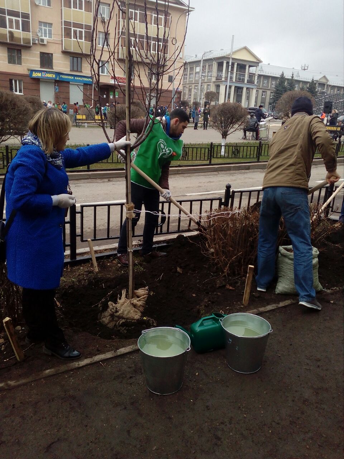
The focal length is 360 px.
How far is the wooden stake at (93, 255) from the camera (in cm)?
425.0
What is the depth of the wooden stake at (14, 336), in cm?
265.8
